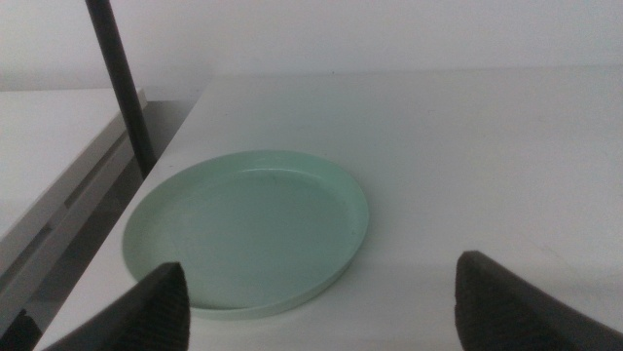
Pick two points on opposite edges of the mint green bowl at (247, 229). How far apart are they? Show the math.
Physical span ≈ 18.4 cm
Edge pixels: (124, 234), (365, 234)
Apparent span = 365 - 124 = 241 px
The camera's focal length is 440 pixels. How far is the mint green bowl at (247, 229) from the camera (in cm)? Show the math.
Depth = focal length * physical span / apparent span = 440 * 18.4 / 241 = 33.6 cm
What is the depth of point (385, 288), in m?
0.29
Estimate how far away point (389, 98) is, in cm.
55.9
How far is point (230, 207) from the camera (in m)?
0.38
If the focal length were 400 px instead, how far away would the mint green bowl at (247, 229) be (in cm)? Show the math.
Depth = focal length * physical span / apparent span = 400 * 18.4 / 241 = 30.5 cm
